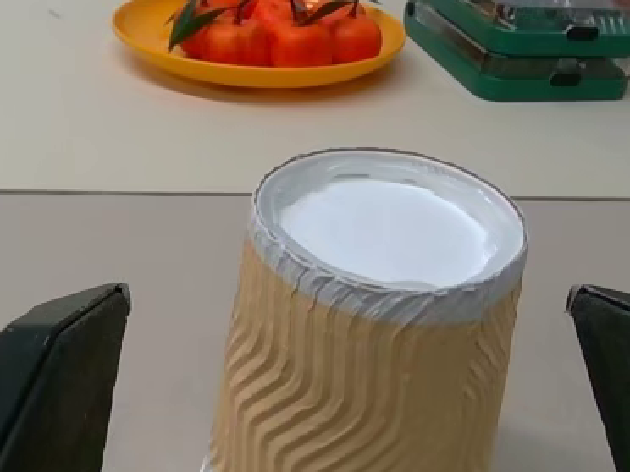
The spot at (107, 217) vs the spot at (332, 295), which is nearer the lens?
A. the spot at (107, 217) B. the spot at (332, 295)
B
The spot at (490, 219) vs the spot at (22, 325), which is nearer the lens?
A. the spot at (490, 219) B. the spot at (22, 325)
B
The spot at (329, 369) vs the spot at (297, 80), which is nearer the lens?
A. the spot at (297, 80) B. the spot at (329, 369)
B
